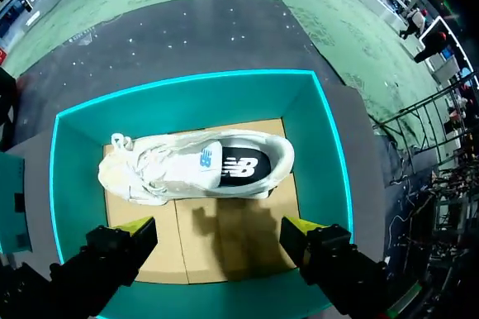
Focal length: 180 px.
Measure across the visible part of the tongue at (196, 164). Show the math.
Real size ≈ 5.8 cm
Edge pixels: (172, 164), (221, 164)
Size in pixels = 221 - 172 = 49 px
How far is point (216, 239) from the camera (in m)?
0.265
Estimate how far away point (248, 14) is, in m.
1.397
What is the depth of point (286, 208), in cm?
27.6
